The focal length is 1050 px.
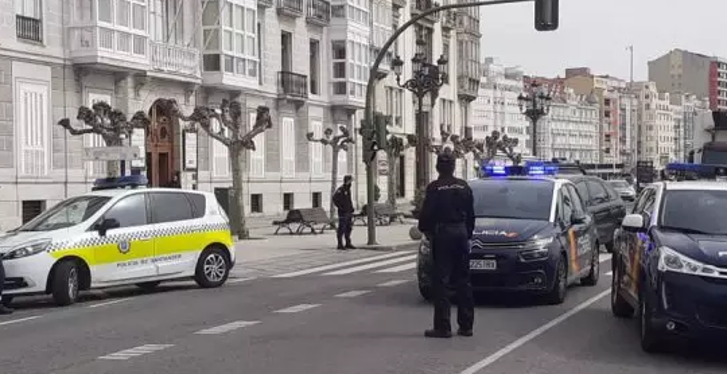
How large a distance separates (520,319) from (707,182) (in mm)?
2664

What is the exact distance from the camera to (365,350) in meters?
10.2

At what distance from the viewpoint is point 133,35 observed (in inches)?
1336

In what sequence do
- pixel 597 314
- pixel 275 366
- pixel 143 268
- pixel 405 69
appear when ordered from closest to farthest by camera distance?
pixel 275 366 < pixel 597 314 < pixel 143 268 < pixel 405 69

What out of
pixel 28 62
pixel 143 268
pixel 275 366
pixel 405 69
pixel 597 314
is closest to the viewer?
pixel 275 366

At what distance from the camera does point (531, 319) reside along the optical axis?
12399mm

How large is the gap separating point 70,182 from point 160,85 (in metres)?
6.06

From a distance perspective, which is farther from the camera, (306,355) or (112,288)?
(112,288)

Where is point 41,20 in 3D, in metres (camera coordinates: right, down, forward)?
(-9.69, -5.00, 31.56)

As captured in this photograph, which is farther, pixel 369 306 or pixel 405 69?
pixel 405 69

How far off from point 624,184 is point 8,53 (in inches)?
1011

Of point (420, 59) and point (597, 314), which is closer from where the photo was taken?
point (597, 314)

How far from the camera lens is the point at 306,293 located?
16198 mm

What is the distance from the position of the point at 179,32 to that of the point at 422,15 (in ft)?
53.1

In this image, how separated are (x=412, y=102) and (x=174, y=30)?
28.3 m

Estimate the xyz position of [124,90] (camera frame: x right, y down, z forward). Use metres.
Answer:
(-7.95, -3.20, 34.89)

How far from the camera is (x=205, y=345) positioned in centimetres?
1081

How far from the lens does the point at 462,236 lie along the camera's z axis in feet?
35.9

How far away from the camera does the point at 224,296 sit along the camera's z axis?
16125mm

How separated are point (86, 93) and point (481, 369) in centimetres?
2631

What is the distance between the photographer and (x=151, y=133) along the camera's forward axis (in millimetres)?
37759

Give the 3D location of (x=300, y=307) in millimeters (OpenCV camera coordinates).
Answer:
(-851, 1639, 14245)

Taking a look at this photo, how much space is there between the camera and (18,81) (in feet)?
100
